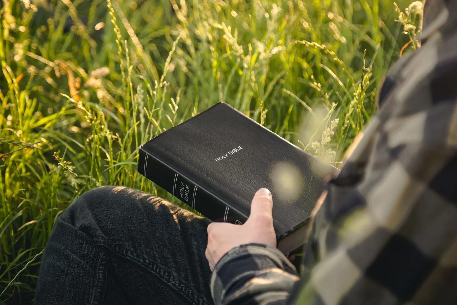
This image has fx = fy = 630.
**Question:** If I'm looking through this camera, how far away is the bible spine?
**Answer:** 0.689 metres

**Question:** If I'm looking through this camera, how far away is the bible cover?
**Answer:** 0.701 metres

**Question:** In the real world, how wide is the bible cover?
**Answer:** 0.120 metres

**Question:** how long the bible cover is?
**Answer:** 0.202 metres

